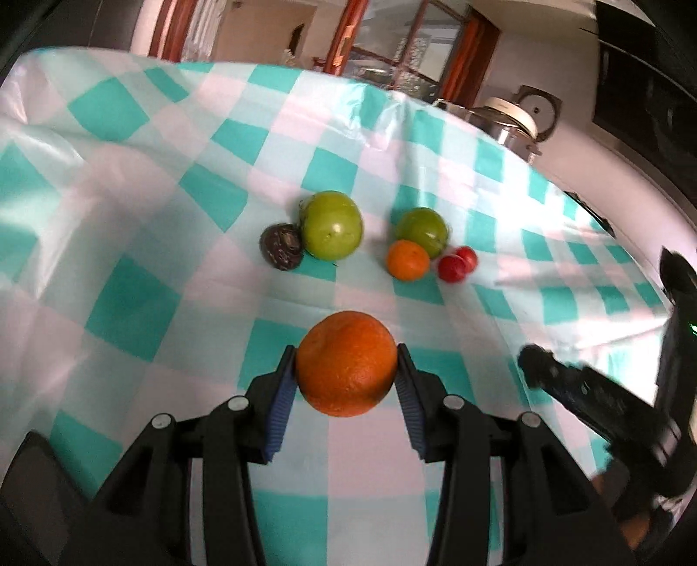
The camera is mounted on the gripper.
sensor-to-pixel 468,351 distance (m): 0.22
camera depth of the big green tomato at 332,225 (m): 0.22
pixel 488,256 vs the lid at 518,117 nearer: pixel 488,256
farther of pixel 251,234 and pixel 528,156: pixel 528,156
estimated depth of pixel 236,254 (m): 0.20
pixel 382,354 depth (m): 0.10
